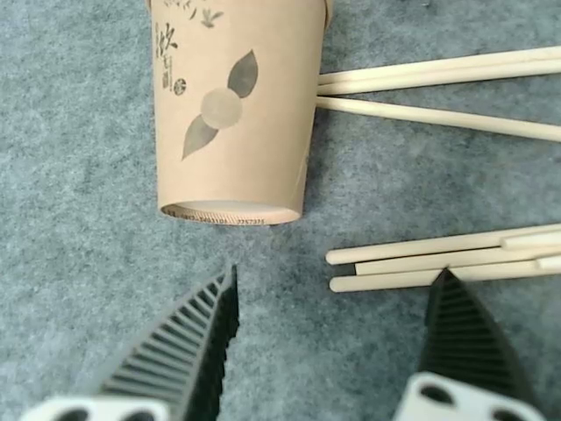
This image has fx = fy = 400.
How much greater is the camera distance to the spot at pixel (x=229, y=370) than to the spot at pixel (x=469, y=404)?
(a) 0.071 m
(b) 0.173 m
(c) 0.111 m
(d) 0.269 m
(a)

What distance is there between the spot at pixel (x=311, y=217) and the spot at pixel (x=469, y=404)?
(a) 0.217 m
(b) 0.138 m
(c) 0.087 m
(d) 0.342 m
(c)

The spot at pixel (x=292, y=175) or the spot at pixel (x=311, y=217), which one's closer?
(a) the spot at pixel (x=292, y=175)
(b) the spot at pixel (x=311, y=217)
(a)

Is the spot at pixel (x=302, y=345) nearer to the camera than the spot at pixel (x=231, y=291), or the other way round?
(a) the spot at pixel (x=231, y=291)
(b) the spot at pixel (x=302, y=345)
(a)

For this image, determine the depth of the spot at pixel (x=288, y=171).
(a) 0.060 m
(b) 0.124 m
(b)

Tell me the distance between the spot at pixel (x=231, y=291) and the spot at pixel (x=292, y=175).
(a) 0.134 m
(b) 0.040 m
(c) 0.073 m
(b)

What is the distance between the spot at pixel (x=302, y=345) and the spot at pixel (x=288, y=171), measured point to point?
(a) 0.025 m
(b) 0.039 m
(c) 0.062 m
(c)

